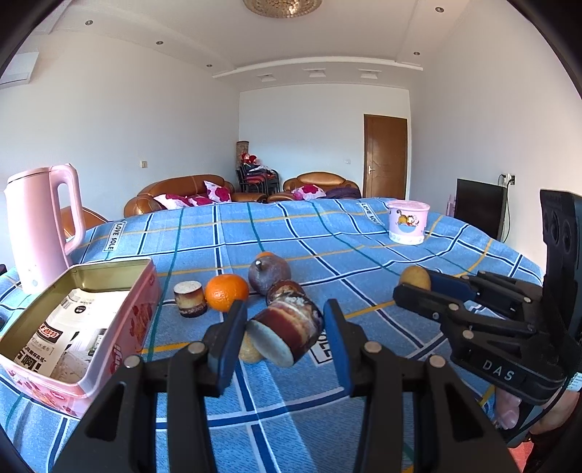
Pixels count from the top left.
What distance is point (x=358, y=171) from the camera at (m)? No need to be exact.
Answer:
3.9
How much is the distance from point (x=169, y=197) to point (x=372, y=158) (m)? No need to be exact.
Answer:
3.6
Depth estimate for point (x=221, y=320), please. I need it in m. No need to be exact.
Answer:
0.2
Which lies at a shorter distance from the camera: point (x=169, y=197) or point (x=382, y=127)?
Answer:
point (x=169, y=197)
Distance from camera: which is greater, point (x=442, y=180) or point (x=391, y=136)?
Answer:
point (x=391, y=136)
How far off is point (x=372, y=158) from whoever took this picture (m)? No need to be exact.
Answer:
3.8
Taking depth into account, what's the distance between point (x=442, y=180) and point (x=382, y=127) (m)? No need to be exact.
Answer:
1.6
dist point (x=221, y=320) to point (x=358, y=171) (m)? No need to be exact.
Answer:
4.3
